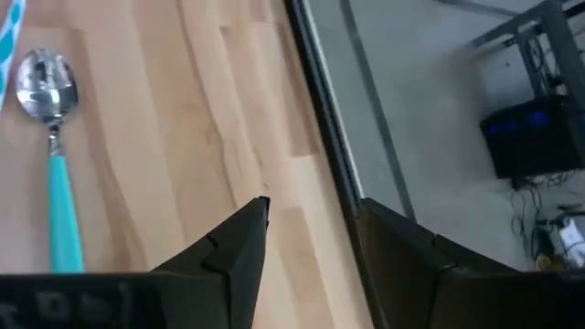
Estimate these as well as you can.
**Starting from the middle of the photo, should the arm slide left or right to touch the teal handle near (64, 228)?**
Left.

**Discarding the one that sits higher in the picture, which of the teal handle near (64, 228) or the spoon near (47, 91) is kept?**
The teal handle.

